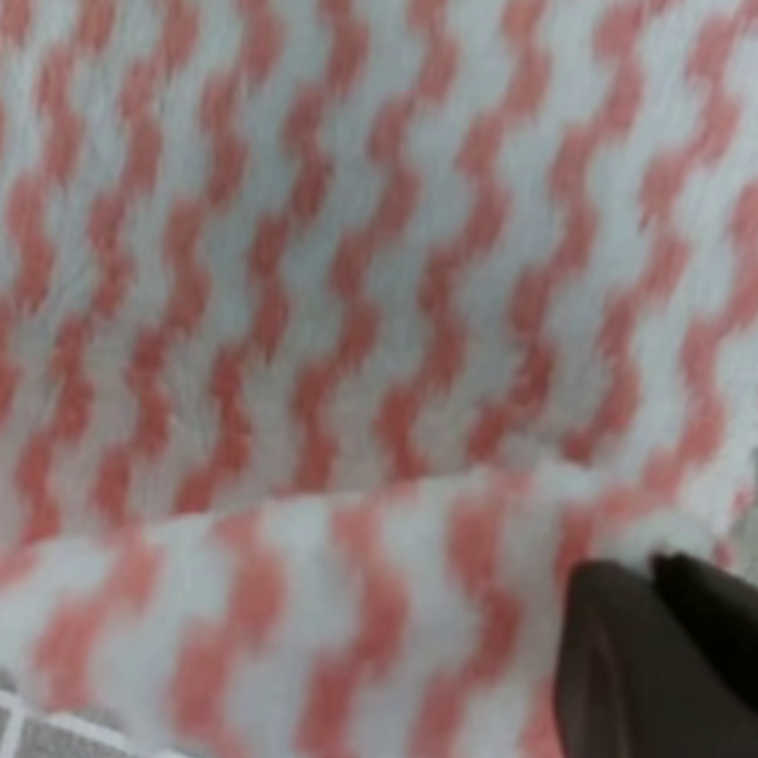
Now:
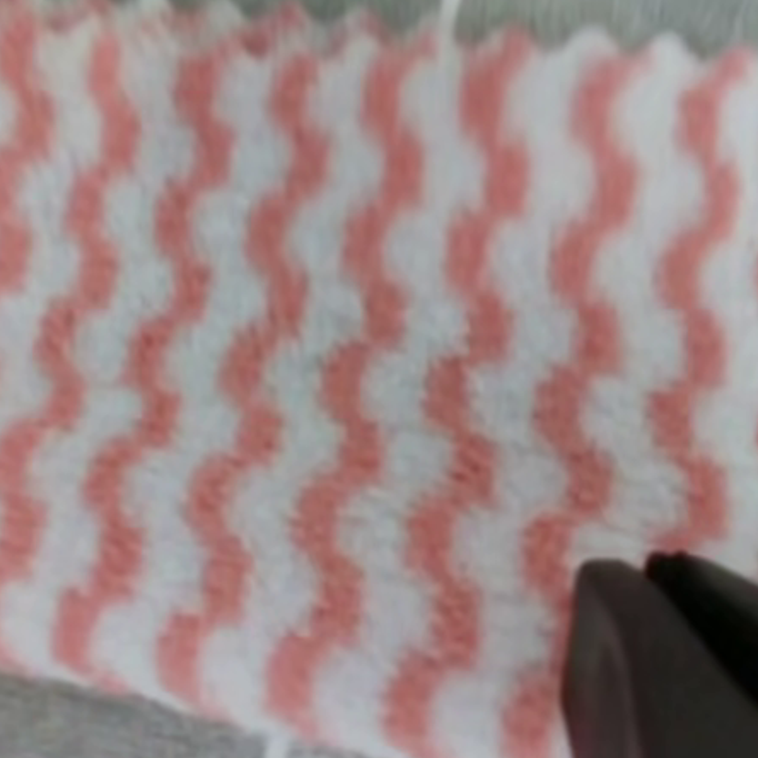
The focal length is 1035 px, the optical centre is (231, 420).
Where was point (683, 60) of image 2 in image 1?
out of view
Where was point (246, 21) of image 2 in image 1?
out of view
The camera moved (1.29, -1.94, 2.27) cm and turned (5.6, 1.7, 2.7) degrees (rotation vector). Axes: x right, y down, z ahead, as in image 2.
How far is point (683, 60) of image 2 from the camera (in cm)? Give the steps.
Same point in image 1: out of view, so can't triangulate
Depth ≈ 15.7 cm
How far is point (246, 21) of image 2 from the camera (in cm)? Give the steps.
Same point in image 1: out of view, so can't triangulate
Depth ≈ 16.8 cm
